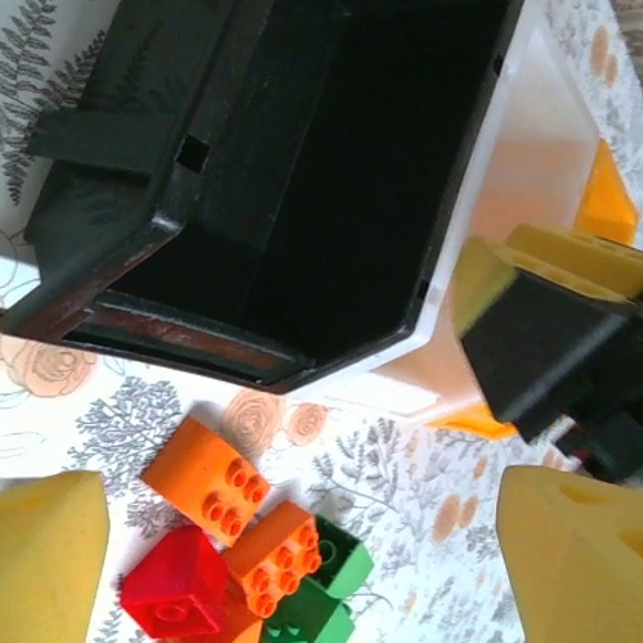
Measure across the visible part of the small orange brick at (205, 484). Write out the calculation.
Actual size ≈ 3.2 cm
Opposite edges: (183, 514), (234, 448)
Size in pixels = √((234 - 183)² + (514 - 448)²) = 83 px
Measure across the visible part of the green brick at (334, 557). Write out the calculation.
Actual size ≈ 3.0 cm
Opposite edges: (318, 584), (350, 534)
Size in pixels = √((350 - 318)² + (584 - 534)²) = 59 px
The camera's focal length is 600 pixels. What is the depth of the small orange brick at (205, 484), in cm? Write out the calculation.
Distance from the camera = focal length · actual size / size in pixels = 600 · 3.2 / 83 = 23.1 cm
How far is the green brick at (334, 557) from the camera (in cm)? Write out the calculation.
Distance from the camera = focal length · actual size / size in pixels = 600 · 3.0 / 59 = 30.5 cm
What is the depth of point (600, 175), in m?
0.324
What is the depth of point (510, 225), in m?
0.333
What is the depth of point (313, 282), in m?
0.240
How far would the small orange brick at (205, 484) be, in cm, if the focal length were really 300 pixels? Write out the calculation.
Distance from the camera = focal length · actual size / size in pixels = 300 · 3.2 / 83 = 11.6 cm
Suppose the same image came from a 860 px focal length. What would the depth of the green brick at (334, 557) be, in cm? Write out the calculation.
Distance from the camera = focal length · actual size / size in pixels = 860 · 3.0 / 59 = 43.7 cm
